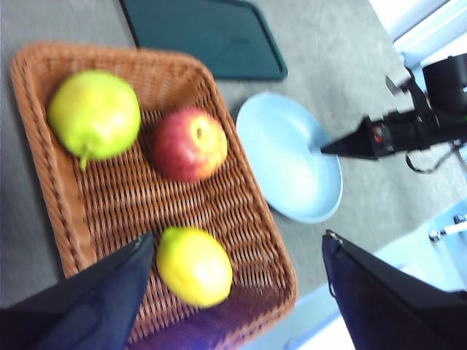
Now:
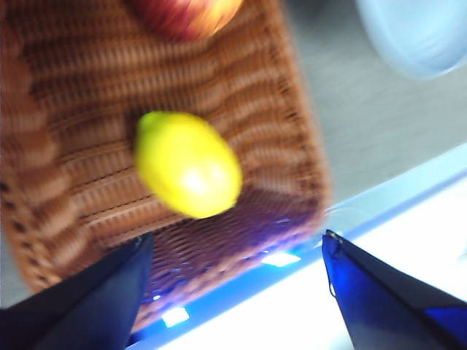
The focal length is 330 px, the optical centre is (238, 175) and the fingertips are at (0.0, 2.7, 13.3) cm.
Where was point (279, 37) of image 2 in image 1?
[250, 175]
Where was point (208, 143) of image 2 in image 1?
[211, 245]
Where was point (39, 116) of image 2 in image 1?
[89, 236]
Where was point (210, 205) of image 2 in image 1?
[213, 292]
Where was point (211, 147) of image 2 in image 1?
[213, 248]
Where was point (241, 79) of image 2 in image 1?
[227, 203]
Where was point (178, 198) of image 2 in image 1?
[191, 287]
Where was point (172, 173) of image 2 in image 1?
[187, 267]
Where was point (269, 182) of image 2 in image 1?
[251, 279]
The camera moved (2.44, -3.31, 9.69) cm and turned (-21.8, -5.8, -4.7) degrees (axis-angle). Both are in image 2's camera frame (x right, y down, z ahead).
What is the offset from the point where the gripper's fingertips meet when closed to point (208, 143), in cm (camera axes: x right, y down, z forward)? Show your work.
Match in image 1: (211, 245)
Lens distortion: small
With the camera's turn undone = (211, 245) rotated by (21.8, 5.8, 4.7) degrees = (244, 117)
Parallax in x = 244 - 208 = 36 px
Pixels from centre = 244 - 238 = 6 px
Depth = (focal length * move right - pixels from centre * move ahead) / parallax = (330 * 2.44 - 6 * 9.69) / 36 = (805.2 - 58.14) / 36 = 747.06 / 36 = 20.8 cm
Right of the camera = (x - centre x) * depth / focal length = (208 - 238) * 20.8 / 330 = -1.9 cm
Down from the camera = (y - centre y) * depth / focal length = (143 - 175) * 20.8 / 330 = -2.0 cm
Offset = (right, down, depth) - fingertips = (-1.9, -2.0, 20.8) - (0.0, 2.7, 13.3) = (-1.9, -4.7, 7.5) cm
Between the fingers? no
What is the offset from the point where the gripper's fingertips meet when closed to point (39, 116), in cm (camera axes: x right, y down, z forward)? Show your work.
Match in image 1: (89, 236)
Lens distortion: small
With the camera's turn undone = (89, 236) rotated by (21.8, 5.8, 4.7) degrees = (127, 98)
Parallax in x = 127 - 39 = 88 px
Pixels from centre = 127 - 238 = -111 px
Depth = (focal length * move right - pixels from centre * move ahead) / parallax = (330 * 2.44 - (-111) * 9.69) / 88 = (805.2 - (-1075.59)) / 88 = 1880.79 / 88 = 21.4 cm
Right of the camera = (x - centre x) * depth / focal length = (39 - 238) * 21.4 / 330 = -12.9 cm
Down from the camera = (y - centre y) * depth / focal length = (116 - 175) * 21.4 / 330 = -3.8 cm
Offset = (right, down, depth) - fingertips = (-12.9, -3.8, 21.4) - (0.0, 2.7, 13.3) = (-12.9, -6.5, 8.1) cm
Between the fingers? no
